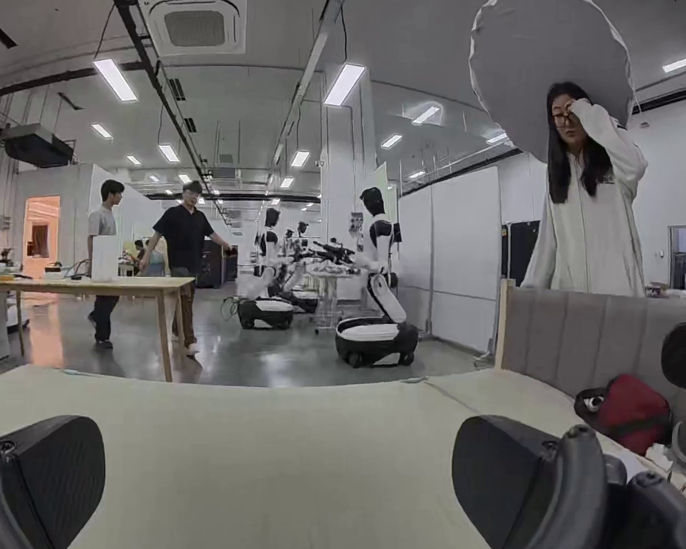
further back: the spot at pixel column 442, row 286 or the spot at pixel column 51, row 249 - the spot at pixel column 51, row 249
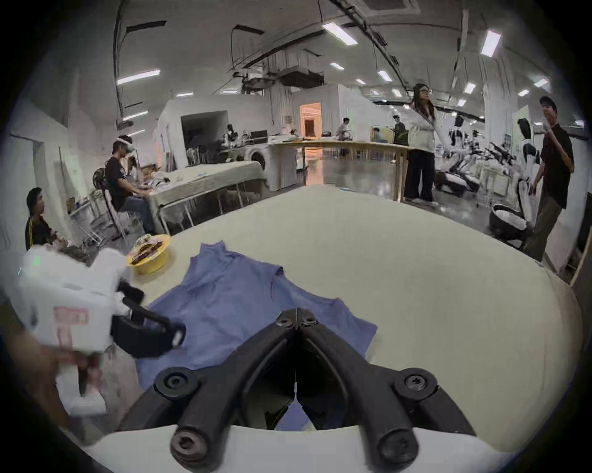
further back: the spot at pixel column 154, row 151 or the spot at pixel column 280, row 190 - the spot at pixel column 154, row 151
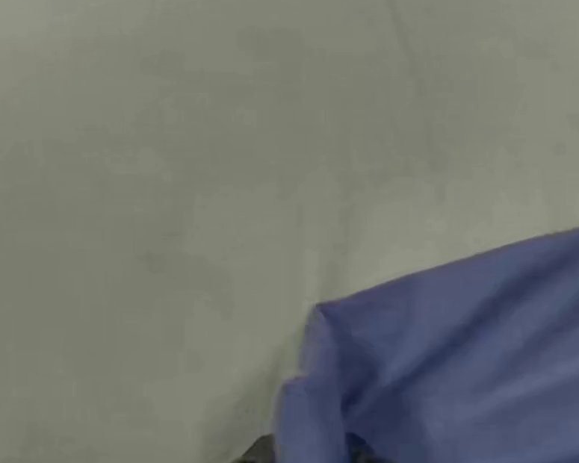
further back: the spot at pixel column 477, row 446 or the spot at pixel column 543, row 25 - the spot at pixel column 543, row 25
